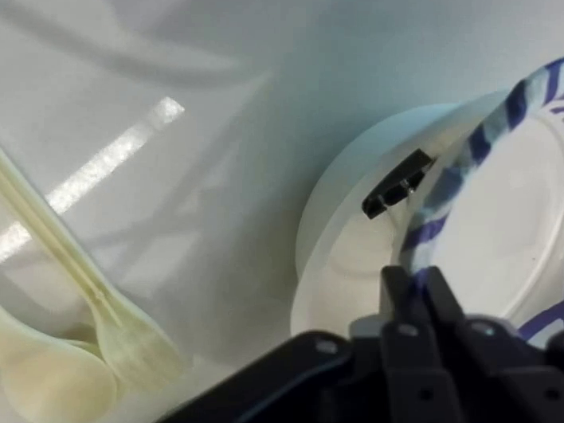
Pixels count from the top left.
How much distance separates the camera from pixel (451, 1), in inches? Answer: 9.1 in
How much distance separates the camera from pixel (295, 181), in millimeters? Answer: 243 mm
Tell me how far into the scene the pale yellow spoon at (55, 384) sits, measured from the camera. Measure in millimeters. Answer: 223 mm
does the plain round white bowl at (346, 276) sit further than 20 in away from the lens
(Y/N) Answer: N
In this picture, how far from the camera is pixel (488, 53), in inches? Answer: 10.0 in
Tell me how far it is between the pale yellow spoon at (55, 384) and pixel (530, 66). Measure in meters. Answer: 0.245 m
